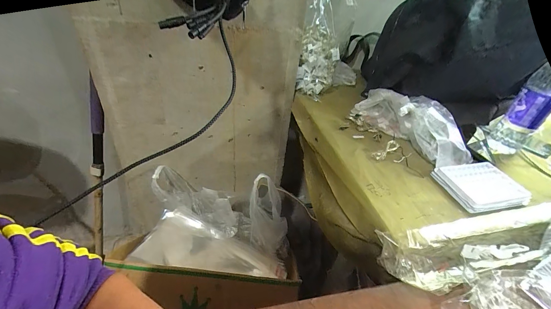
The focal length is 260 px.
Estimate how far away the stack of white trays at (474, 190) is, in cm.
46.8
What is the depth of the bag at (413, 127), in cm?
57.0
